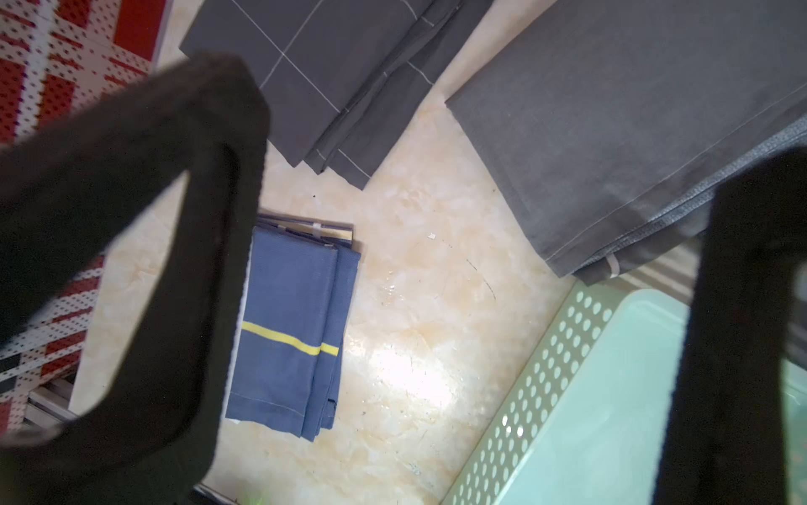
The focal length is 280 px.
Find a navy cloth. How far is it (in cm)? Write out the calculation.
Position in the image: (288, 306)
Endpoints: (277, 430), (311, 219)
Apparent span = sqrt((311 - 277)^2 + (430 - 219)^2) = 214 px
Physical span: about 21.5 cm
Depth = focal length * physical span / apparent span = 280 * 21.5 / 214 = 28.1 cm
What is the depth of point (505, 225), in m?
0.269
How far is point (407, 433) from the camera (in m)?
0.296
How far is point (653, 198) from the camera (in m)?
0.197
